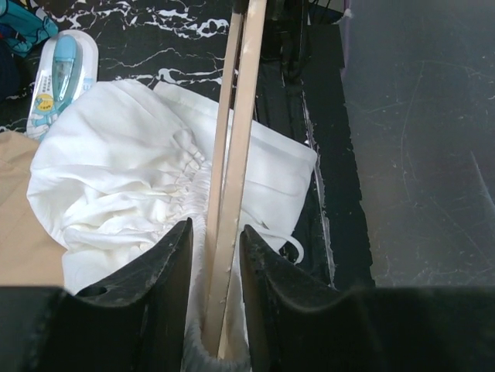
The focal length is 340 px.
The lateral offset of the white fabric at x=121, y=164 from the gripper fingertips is 8 centimeters to the left.
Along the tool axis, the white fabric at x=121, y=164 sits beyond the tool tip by 11 centimeters.
